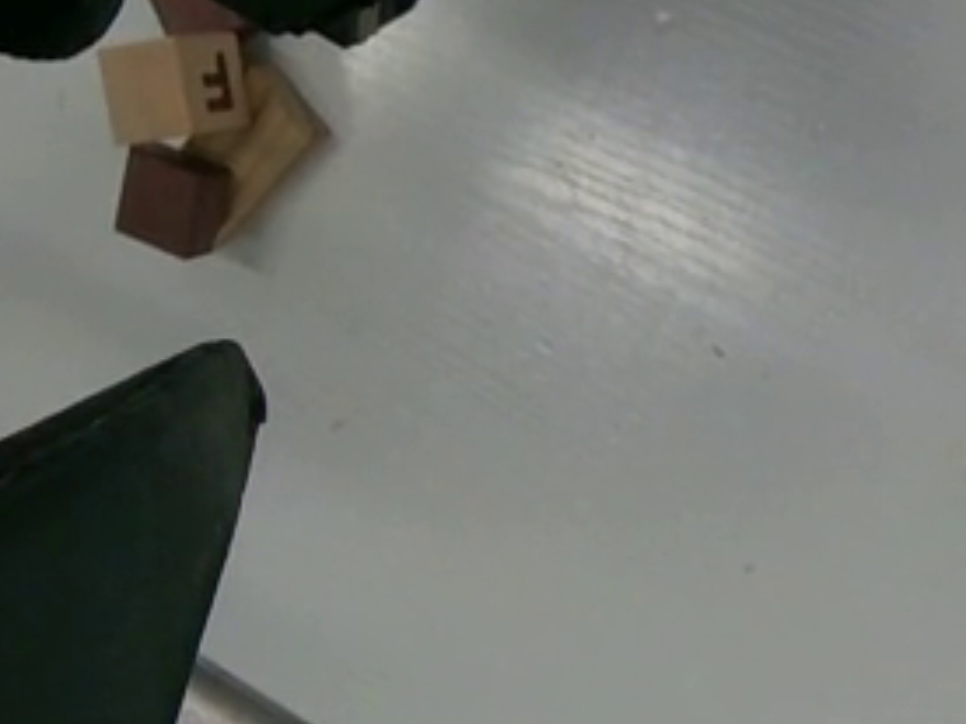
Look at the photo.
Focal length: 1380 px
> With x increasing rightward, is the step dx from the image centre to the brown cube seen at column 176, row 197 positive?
no
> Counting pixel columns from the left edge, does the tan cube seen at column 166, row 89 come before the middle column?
yes
